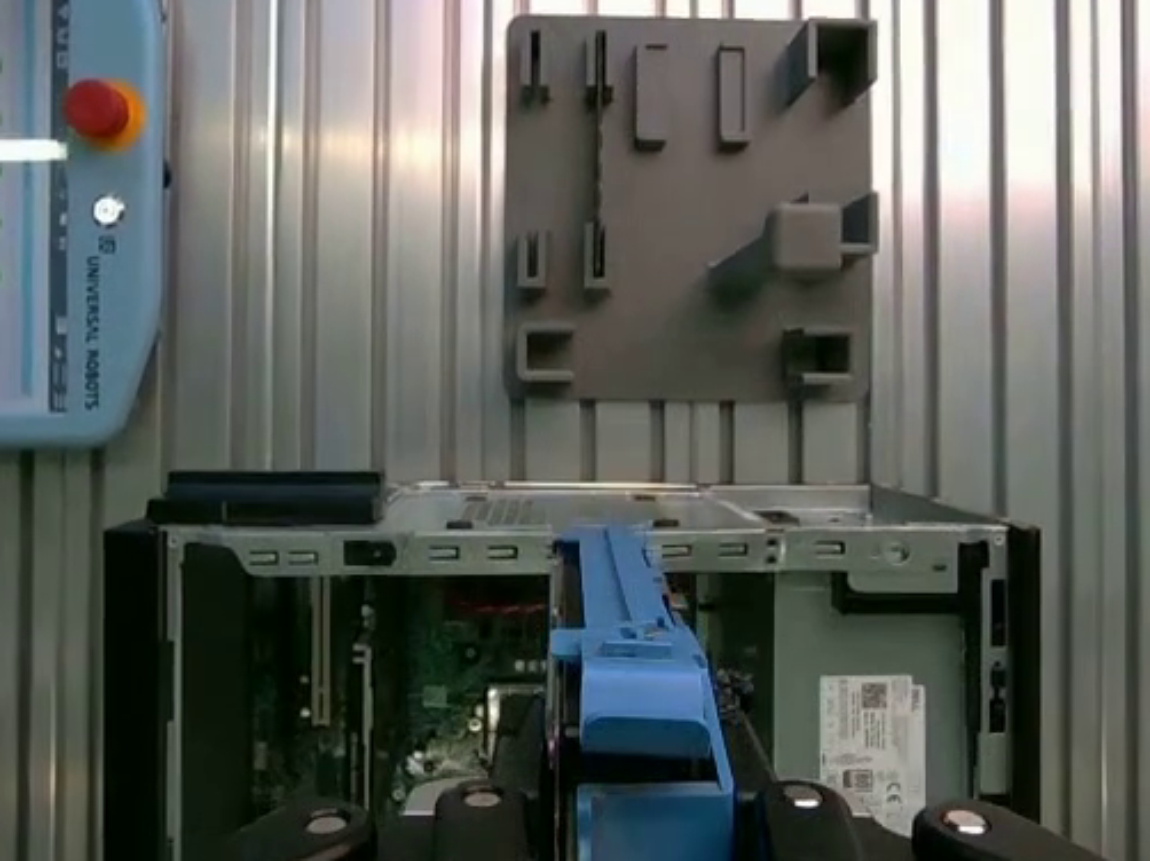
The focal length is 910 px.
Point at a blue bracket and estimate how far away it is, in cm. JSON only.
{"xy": [654, 841], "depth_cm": 12.0}
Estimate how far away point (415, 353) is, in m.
0.51
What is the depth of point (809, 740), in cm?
36.1
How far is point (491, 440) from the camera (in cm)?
51.0
